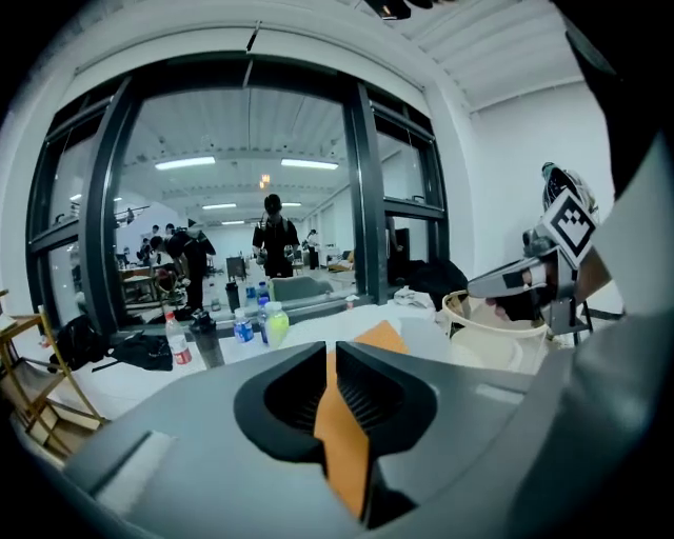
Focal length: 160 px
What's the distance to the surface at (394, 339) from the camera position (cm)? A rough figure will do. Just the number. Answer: 42
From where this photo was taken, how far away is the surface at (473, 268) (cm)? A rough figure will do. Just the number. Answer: 115
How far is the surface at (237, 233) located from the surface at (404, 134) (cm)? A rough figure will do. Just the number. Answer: 535
